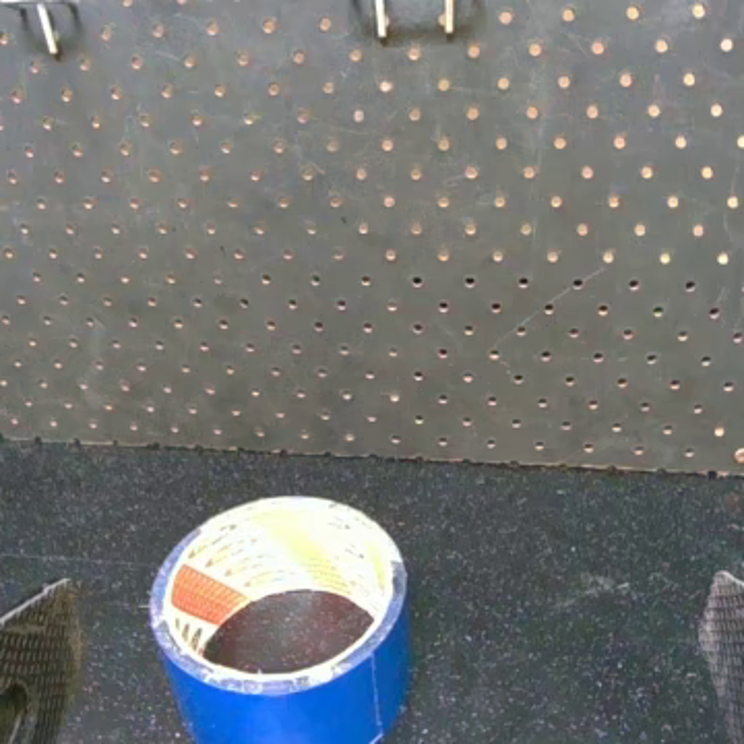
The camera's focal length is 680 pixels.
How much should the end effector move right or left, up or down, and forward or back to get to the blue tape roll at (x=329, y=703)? 2.1 cm left, then 11.7 cm down, then 6.5 cm forward.
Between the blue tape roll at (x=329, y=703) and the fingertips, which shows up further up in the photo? The fingertips.
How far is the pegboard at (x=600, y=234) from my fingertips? Approx. 24.8 cm.
